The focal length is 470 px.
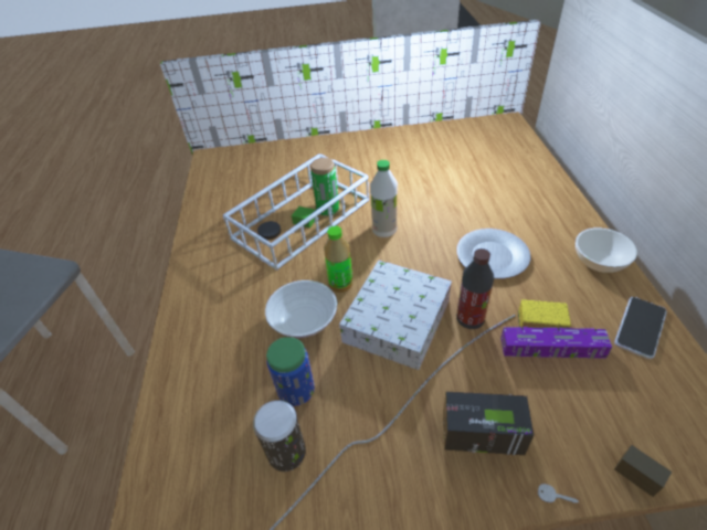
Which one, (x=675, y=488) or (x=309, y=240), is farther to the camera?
(x=309, y=240)

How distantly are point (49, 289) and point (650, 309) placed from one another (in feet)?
5.09

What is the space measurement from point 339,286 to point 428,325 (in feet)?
0.76

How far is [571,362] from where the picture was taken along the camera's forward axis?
0.89m

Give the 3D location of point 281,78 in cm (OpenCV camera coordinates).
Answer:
(-21.3, -54.8, 139.5)

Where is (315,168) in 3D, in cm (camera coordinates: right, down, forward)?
(-9.2, -23.3, 114.4)

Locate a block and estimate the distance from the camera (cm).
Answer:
(643, 470), 70.9 cm

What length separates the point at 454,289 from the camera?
1.04 metres

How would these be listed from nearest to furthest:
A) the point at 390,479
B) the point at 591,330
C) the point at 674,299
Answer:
the point at 390,479 < the point at 591,330 < the point at 674,299

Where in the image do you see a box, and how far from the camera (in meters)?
[396,314], 0.923 meters

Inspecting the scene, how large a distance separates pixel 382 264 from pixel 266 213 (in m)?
0.40

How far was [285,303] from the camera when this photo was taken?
1.02 m

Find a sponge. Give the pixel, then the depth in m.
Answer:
(544, 315), 0.924 m

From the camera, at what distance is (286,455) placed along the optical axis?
737mm

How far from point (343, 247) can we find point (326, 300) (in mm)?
123

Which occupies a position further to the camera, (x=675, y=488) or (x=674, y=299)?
(x=674, y=299)

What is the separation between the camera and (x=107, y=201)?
246.9 centimetres

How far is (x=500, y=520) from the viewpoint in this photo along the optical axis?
71.1 cm

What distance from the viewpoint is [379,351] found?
3.011 feet

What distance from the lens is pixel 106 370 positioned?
1.73 m
